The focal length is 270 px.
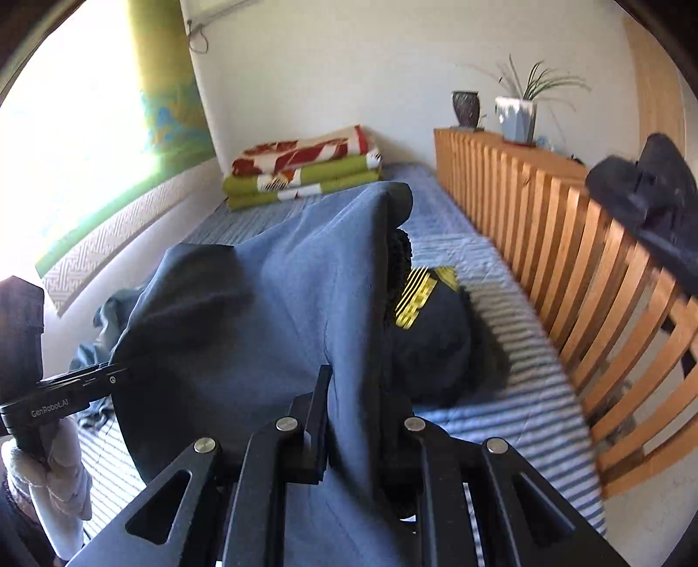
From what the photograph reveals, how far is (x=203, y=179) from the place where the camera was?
1530 mm

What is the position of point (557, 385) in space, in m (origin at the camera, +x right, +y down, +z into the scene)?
(0.325, 0.131, 0.313)

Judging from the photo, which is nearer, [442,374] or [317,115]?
[442,374]

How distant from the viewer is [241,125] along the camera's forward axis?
1541 millimetres

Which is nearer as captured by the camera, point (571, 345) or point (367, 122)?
point (571, 345)

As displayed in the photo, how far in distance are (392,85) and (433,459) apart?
6.399 feet

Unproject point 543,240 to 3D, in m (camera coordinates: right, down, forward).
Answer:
(0.364, -0.116, 0.398)

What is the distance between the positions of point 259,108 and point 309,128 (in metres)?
0.415

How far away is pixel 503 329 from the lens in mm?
423

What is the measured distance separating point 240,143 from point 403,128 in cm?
117.9

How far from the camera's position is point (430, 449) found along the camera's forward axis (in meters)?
0.066

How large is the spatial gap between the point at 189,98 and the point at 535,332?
2.187 meters

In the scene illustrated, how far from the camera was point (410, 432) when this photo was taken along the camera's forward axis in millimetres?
75

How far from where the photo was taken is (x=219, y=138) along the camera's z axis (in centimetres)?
159.1

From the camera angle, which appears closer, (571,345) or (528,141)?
(571,345)

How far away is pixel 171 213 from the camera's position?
1.257 meters

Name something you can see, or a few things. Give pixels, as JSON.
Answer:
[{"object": "white glove", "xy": [52, 470]}]

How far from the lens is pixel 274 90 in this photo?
137.4 cm
